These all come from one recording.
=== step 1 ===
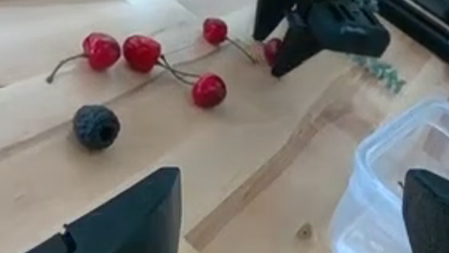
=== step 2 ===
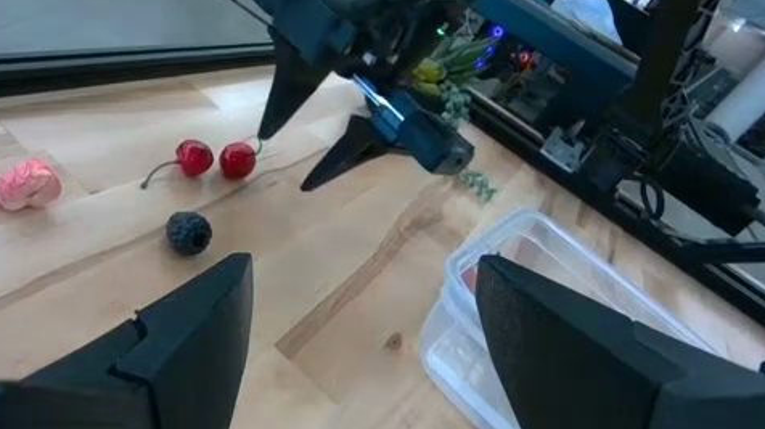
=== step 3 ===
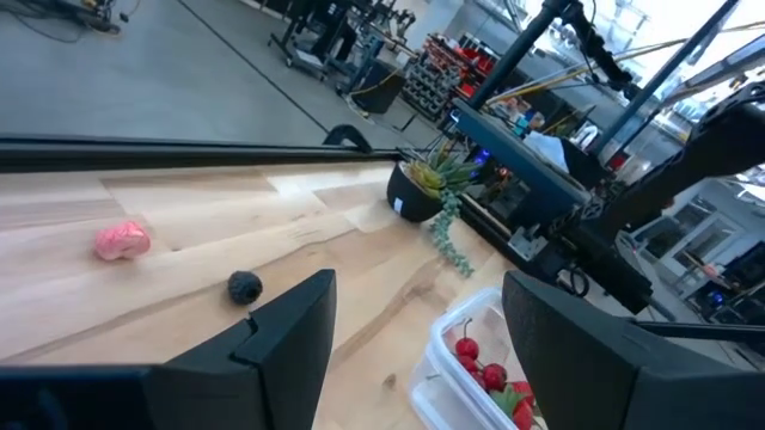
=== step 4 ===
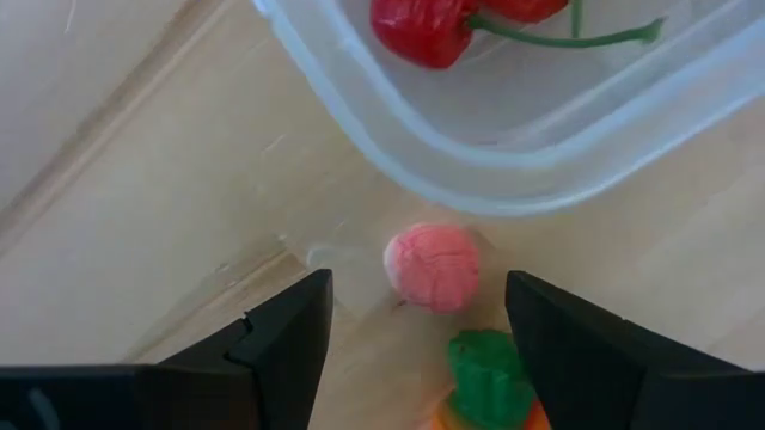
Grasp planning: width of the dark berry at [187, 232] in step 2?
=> 24 mm
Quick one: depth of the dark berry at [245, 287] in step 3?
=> 278 mm
